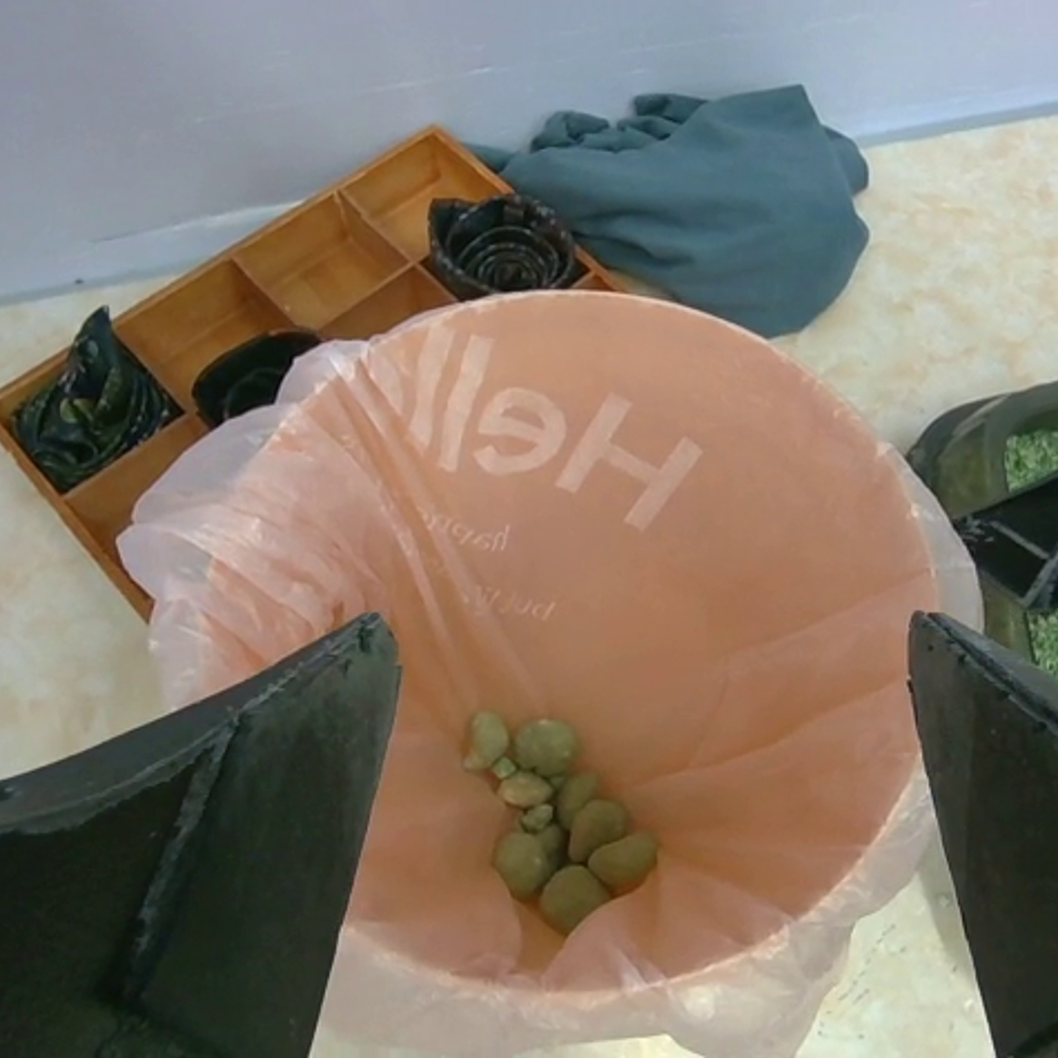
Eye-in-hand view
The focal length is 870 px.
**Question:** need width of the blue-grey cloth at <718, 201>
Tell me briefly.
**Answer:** My estimate is 13.4 cm.

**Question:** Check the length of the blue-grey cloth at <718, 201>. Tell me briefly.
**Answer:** I make the blue-grey cloth at <718, 201> about 23.6 cm.

